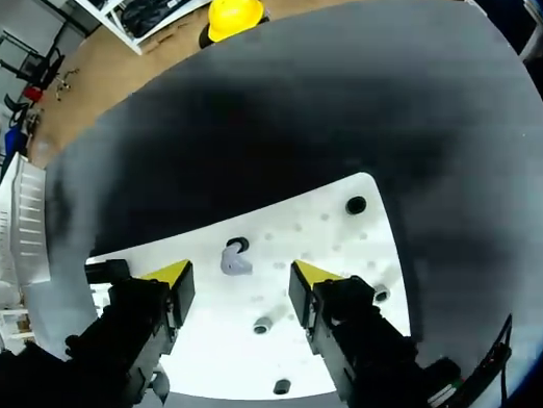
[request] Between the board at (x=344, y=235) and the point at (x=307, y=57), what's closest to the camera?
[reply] Of the board at (x=344, y=235) and the point at (x=307, y=57), the lower depth value goes to the board at (x=344, y=235).
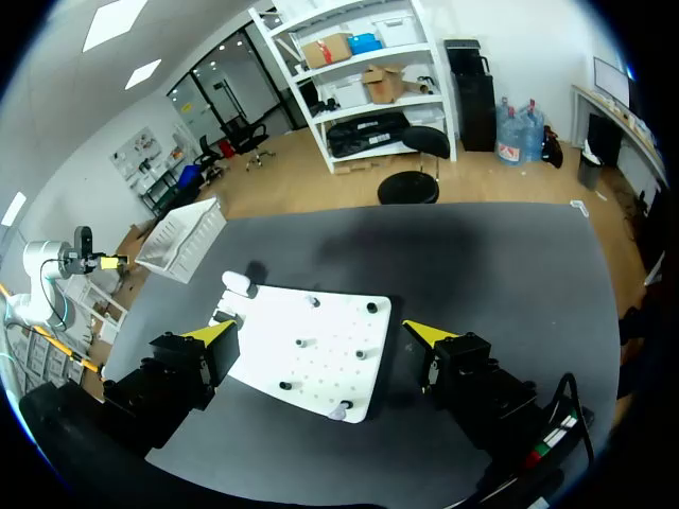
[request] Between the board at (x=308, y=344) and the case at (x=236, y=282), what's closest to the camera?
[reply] Of the board at (x=308, y=344) and the case at (x=236, y=282), the lower depth value goes to the board.
